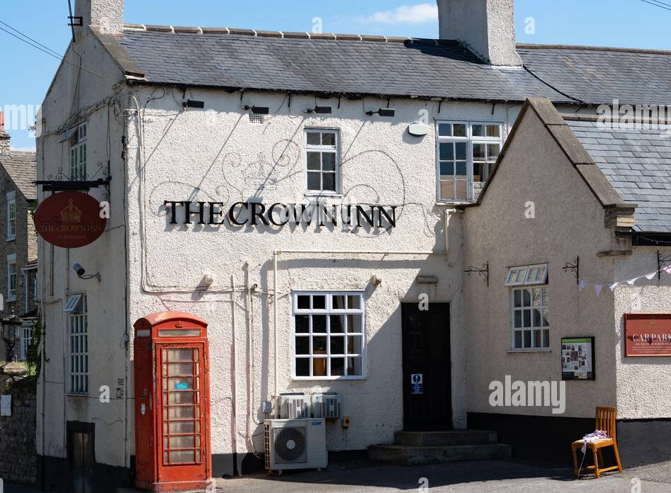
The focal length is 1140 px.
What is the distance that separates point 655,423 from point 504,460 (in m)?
3.20

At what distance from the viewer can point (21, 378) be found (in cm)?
2424

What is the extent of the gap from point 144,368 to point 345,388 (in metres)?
3.84

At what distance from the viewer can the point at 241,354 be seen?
63.2 ft

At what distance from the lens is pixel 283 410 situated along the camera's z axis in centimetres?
1920

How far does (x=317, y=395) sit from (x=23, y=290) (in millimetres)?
25047

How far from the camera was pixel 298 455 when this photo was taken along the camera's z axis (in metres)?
18.9

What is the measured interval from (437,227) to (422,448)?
163 inches

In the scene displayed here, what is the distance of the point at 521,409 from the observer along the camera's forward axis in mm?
19041

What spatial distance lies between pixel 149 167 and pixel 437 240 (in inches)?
213

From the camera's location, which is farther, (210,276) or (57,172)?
(57,172)

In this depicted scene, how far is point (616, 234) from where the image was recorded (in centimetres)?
1644

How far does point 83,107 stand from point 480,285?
8058 millimetres

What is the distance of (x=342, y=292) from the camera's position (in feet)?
65.7

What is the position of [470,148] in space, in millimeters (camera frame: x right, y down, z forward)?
(2510, -1821, 21193)

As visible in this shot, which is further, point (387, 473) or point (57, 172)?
point (57, 172)

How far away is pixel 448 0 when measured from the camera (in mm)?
24511

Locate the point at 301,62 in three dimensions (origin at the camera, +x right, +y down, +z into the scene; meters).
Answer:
(-0.64, -3.46, 21.45)

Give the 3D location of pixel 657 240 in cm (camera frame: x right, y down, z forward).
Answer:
(467, -9, 1662)

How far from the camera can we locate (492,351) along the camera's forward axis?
65.4ft

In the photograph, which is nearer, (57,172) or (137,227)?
(137,227)
